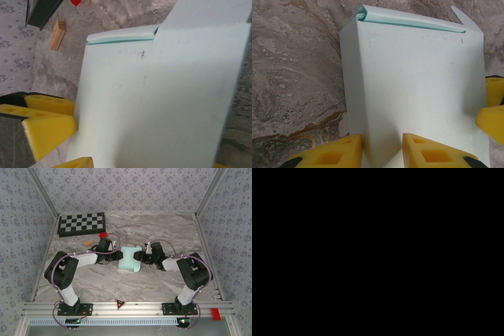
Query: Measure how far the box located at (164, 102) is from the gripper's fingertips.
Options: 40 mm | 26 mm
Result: 40 mm
